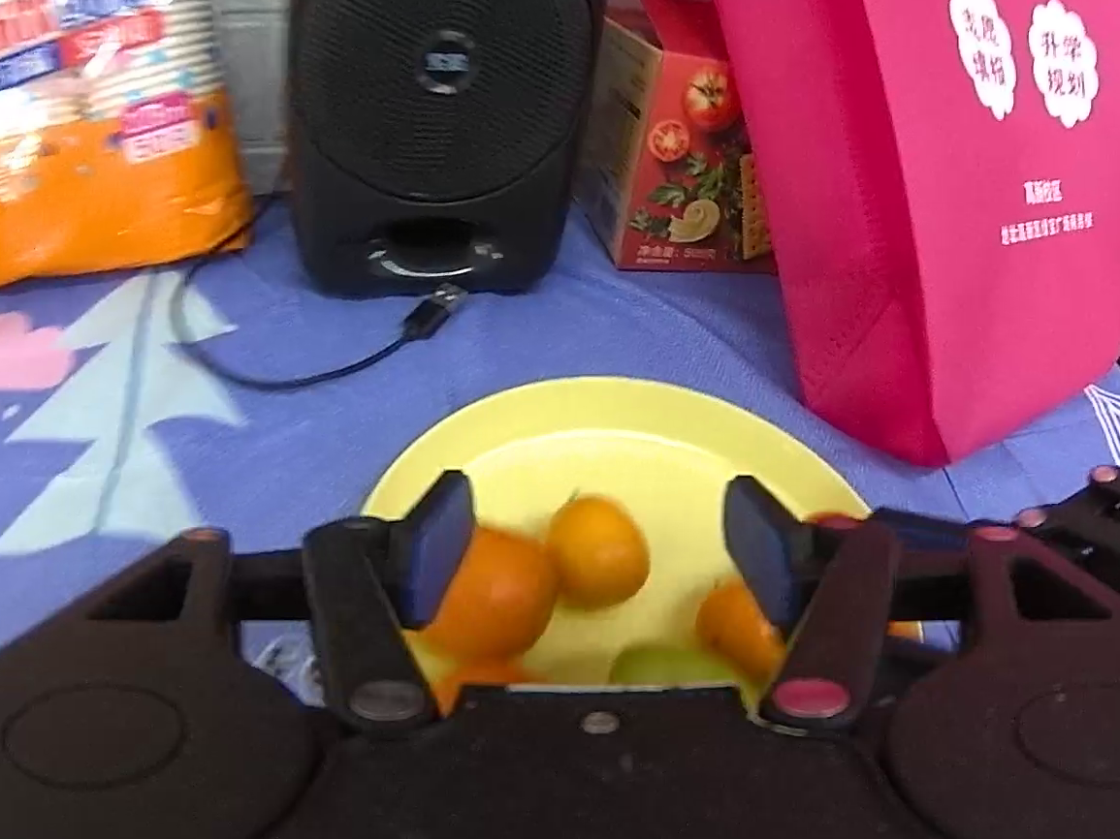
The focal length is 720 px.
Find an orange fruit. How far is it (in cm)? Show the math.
Location: (598, 551)
Opposite edges: (580, 496), (616, 604)
Apparent span = √((616 − 580)² + (604 − 496)²) = 114 px
Real span ≈ 3.4 cm
Depth = focal length × real span ÷ apparent span = 720 × 3.4 ÷ 114 = 21.5 cm
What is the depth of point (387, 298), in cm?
31.3
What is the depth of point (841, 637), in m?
0.07
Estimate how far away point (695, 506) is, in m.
0.25
